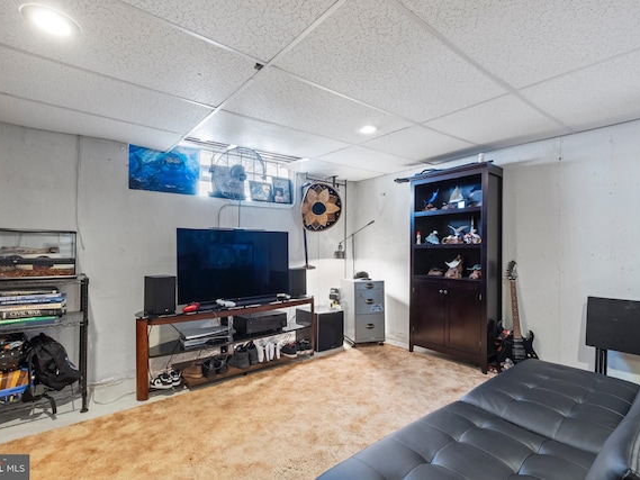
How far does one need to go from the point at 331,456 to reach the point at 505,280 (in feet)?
8.23

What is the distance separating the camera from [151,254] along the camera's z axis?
313 cm

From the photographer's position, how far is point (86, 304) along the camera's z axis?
2420 millimetres

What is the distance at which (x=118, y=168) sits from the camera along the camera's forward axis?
2.95 m

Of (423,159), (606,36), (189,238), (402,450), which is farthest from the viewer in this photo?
(423,159)

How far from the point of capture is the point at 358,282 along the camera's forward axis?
13.2 feet

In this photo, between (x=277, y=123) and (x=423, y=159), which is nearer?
(x=277, y=123)

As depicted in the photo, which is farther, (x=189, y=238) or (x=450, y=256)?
(x=450, y=256)

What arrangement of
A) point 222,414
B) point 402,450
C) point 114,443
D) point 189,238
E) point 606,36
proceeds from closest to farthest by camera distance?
point 402,450
point 606,36
point 114,443
point 222,414
point 189,238

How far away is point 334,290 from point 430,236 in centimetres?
136

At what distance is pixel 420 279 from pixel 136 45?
3.31 metres

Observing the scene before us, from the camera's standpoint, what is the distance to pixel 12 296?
2.25m

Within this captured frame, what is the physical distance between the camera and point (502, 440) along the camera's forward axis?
4.55 ft

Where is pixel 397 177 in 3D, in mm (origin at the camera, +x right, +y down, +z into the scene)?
(1040, -846, 4389)

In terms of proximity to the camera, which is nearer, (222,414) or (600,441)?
(600,441)

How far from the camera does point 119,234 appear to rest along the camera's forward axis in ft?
9.72

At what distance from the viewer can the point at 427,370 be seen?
127 inches

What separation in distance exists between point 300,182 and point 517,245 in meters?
2.58

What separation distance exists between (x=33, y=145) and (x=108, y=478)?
2531mm

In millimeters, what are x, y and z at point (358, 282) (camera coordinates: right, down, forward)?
(470, 529, 4022)

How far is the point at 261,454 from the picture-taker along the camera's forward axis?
1.91m

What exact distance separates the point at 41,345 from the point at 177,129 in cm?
192

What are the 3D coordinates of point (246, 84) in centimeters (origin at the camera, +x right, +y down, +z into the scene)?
(-44, -94, 196)
